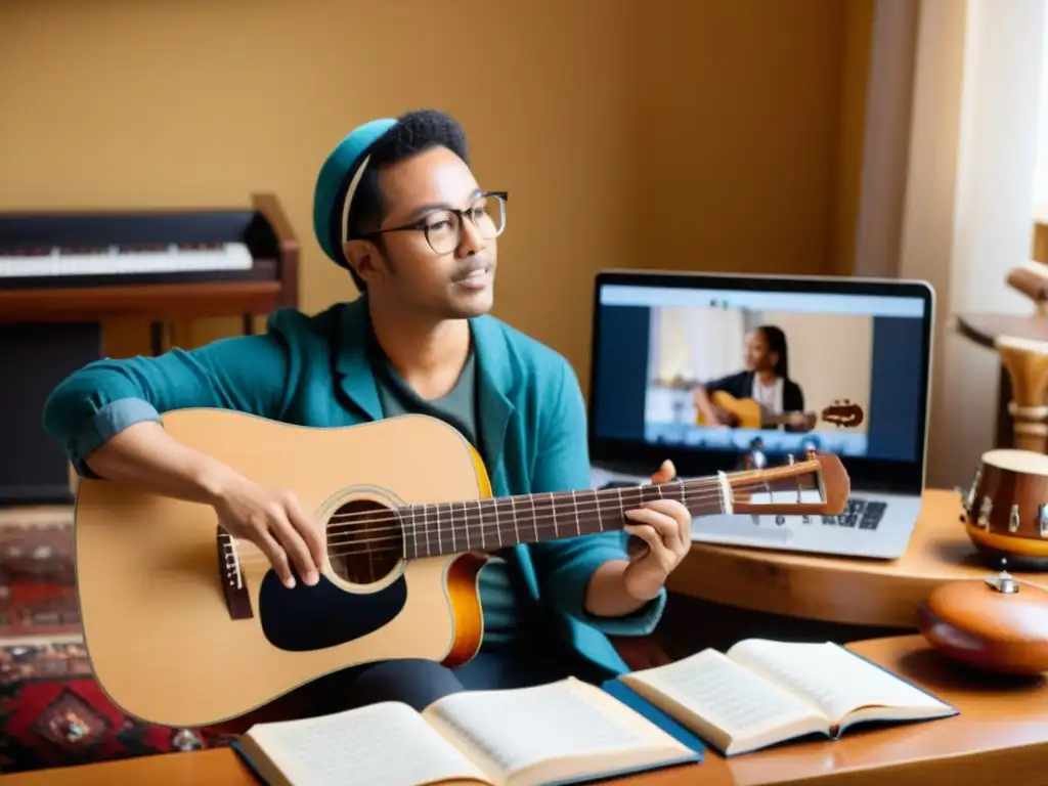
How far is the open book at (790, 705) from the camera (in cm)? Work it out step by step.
Opposite edges: (624, 677), (956, 713)
Real size: about 31.9 cm
Apparent size = sqrt((956 - 624)^2 + (713 - 677)^2) = 334 px
Focal length: about 1350 px
Distance = focal length * real size / apparent size = 1350 * 31.9 / 334 = 128.9 cm
